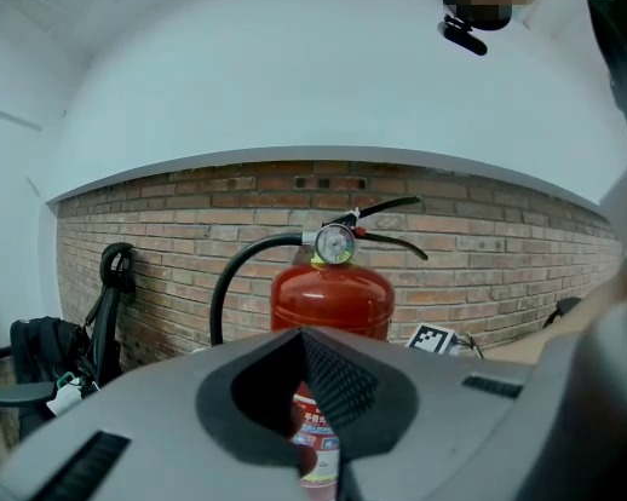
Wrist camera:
Can you measure the surface at (245, 154) to the surface at (308, 176) in mm?
Approximately 208 millimeters
Who's closer to the camera, the surface at (464, 288) or the surface at (274, 87)?
The surface at (274, 87)
Is the surface at (217, 326) out past 100 millimeters from the camera? Write 1 for yes and 0 for no.
1
What's the range from the camera to the surface at (438, 173) in mm?
Approximately 526 millimeters
From where the camera stands, is the surface at (245, 154) or the surface at (308, 176) closer?
The surface at (245, 154)
What's the 3D distance the surface at (274, 87) to the surface at (464, 288) in mm?
Approximately 881 millimeters
Next, the distance between the surface at (270, 96) and the surface at (217, 326). In mm, please.
Approximately 568 millimeters
